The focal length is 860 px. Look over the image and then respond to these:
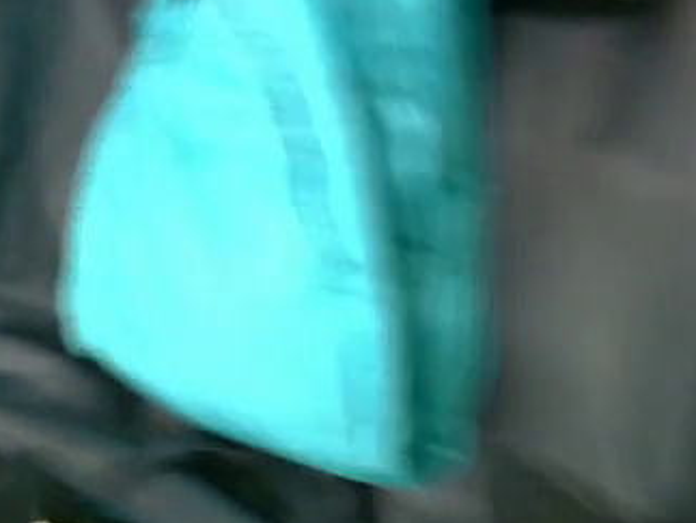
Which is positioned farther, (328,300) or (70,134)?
(70,134)

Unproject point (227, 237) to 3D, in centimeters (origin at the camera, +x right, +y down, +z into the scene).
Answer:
(-4.7, -0.9, 33.3)

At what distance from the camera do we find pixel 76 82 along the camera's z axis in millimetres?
492

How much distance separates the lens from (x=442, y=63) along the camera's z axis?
0.287 meters

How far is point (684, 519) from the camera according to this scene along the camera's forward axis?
21.5cm

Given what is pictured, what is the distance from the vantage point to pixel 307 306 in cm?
30.1

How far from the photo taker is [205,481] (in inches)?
14.40

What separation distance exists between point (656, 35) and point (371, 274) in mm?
134

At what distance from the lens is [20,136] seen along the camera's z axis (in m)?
0.475

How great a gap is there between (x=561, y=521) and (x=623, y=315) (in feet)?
0.706

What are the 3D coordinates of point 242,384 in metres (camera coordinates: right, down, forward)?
(-0.042, 0.048, 0.330)

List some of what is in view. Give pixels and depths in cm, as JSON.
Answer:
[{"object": "garment", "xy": [263, 194], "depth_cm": 31.5}]

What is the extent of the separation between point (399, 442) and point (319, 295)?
0.058 meters

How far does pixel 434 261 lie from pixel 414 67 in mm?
66

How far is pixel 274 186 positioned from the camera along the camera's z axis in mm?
310

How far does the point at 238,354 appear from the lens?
33.0cm

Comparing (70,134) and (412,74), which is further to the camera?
(70,134)
